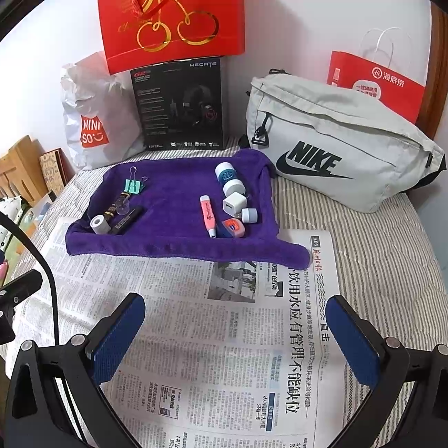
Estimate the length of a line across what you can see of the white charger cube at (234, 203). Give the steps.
Real size ≈ 3.8 cm
Edges: (228, 213), (241, 194)
Apparent size = sqrt((241 - 228)^2 + (213 - 194)^2) = 23 px
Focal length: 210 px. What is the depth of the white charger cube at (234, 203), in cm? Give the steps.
Depth = focal length * real size / apparent size = 210 * 3.8 / 23 = 34.7 cm
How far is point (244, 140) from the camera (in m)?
0.499
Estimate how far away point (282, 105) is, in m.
0.333
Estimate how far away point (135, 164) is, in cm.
41.0
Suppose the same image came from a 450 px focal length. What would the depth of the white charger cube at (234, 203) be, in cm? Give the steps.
Depth = focal length * real size / apparent size = 450 * 3.8 / 23 = 74.3 cm
